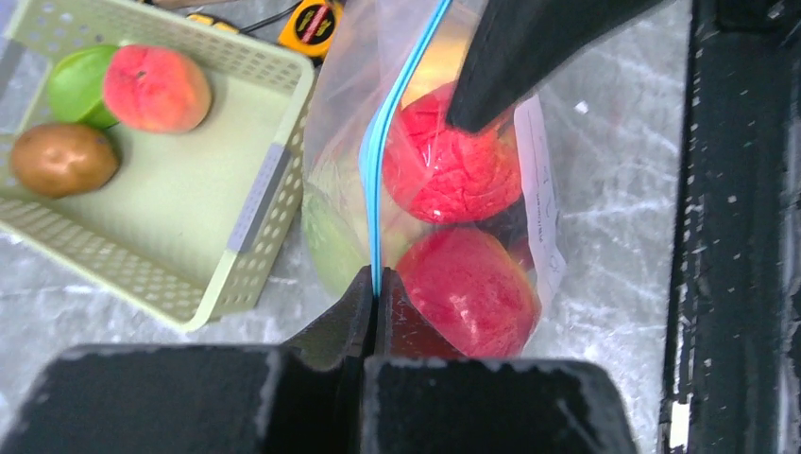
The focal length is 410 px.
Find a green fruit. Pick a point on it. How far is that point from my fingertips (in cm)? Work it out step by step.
Where the fingertips would meet: at (382, 277), depth ≈ 14.9 cm
Green fruit: at (78, 71), depth ≈ 36.4 cm
Ahead = object depth - fingertip depth = 36.4 - 14.9 = 21.5 cm
Right of the fingertips ≈ -28.3 cm
Down from the fingertips ≈ -16.0 cm
Straight-line distance = √(ahead² + right² + down²) = √(21.5² + (-28.3)² + (-16.0)²) = 39.0 cm
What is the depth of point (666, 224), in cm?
30.1
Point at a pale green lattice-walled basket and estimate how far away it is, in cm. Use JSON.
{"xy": [174, 235], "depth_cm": 38.1}
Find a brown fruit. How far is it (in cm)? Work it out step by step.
Position in the image: (65, 163)
Edges: (56, 122), (70, 194)
Span in pixels = √((70 - 56)² + (194 - 122)²) = 73 px
Real span ≈ 6.4 cm
Depth = focal length · real span / span in pixels = 410 · 6.4 / 73 = 35.9 cm
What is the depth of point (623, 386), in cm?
29.2
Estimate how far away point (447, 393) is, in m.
0.032
